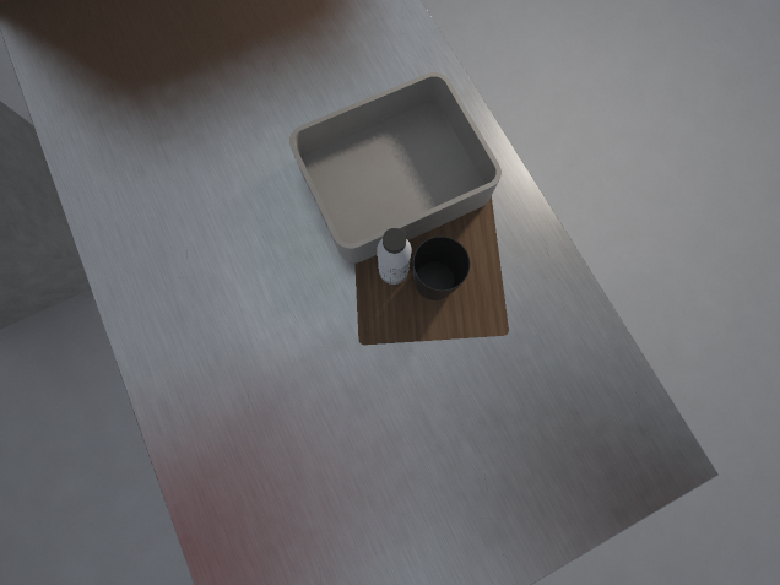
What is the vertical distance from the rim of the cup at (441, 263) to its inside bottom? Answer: ~3.6in
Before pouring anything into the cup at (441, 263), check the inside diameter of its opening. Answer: ~2.9in
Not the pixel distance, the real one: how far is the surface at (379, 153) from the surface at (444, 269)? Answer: ~8.8in
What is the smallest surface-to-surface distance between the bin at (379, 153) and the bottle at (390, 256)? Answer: ~0.4in
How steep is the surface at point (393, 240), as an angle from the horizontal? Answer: ~1 degree
